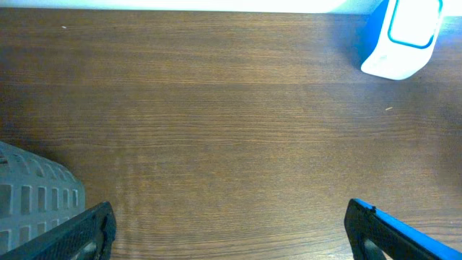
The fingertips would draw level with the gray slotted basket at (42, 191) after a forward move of 0.110 m.
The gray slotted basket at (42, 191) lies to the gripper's left.
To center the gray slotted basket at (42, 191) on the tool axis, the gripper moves 0.189 m left and 0.084 m down.
